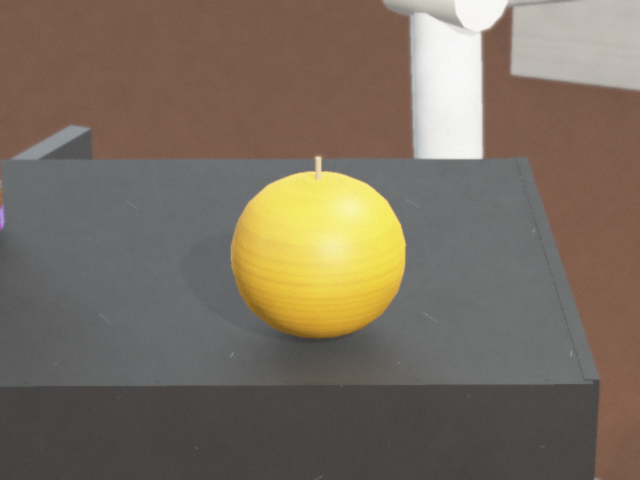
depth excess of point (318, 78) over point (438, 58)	3.284 metres.
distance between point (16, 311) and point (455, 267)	0.216 metres.
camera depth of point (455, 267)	0.965 metres.
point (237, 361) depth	0.864 metres.
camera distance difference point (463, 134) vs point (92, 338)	0.494 metres.
